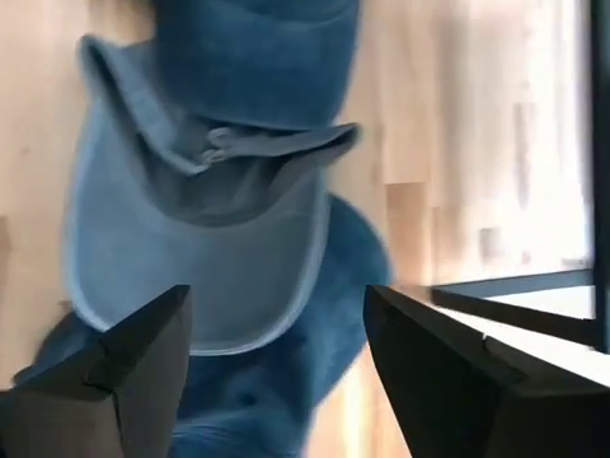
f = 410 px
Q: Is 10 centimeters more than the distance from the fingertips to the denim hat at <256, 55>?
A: no
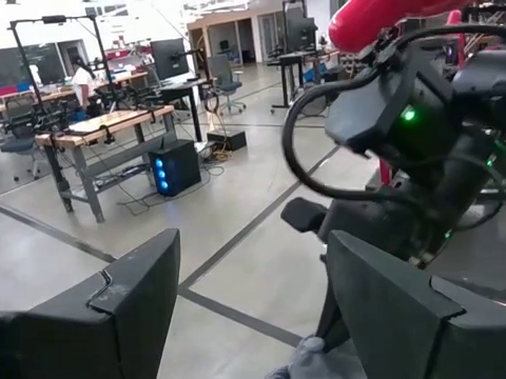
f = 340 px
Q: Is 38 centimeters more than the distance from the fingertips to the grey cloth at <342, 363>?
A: yes
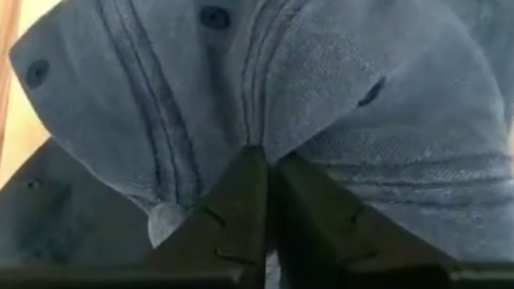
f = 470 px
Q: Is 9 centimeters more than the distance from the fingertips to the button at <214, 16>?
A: yes
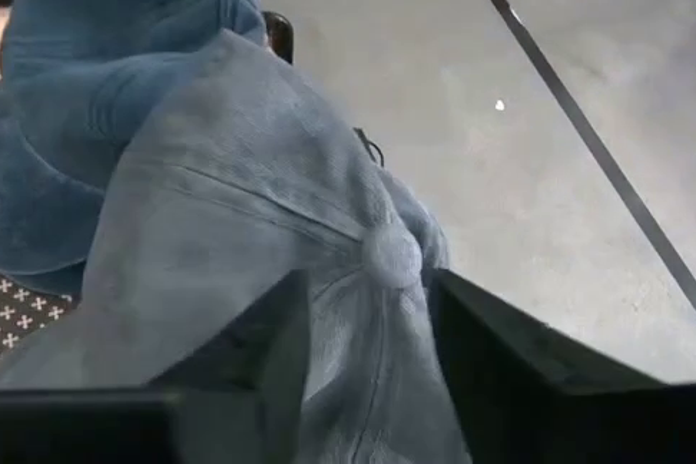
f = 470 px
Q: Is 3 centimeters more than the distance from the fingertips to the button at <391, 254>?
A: yes
